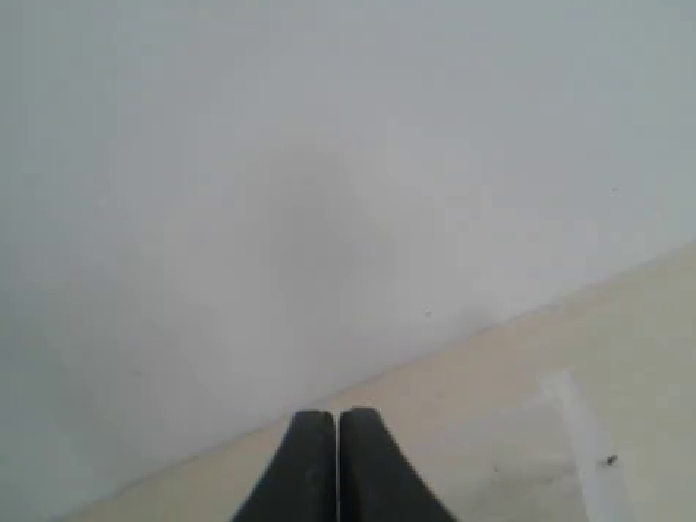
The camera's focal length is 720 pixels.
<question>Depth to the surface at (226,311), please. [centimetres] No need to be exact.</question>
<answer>Approximately 75 cm.</answer>
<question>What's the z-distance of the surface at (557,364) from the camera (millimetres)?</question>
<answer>It's about 630 mm away.</answer>
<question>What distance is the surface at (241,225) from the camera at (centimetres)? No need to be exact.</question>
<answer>About 71 cm from the camera.</answer>
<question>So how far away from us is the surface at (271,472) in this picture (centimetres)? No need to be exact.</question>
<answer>Its depth is about 9 cm.</answer>
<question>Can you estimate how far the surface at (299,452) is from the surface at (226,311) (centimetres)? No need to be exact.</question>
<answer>Roughly 67 cm.</answer>
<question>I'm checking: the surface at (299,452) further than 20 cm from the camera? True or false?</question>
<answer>false</answer>
